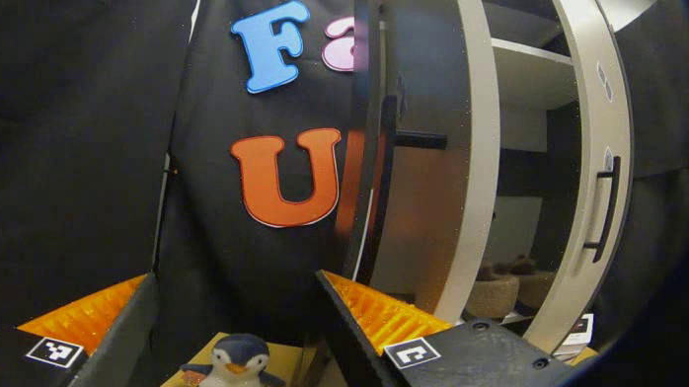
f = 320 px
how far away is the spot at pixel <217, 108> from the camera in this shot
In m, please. 0.874 m
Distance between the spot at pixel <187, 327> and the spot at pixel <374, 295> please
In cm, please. 106.4 cm
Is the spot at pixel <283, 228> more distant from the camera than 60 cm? yes
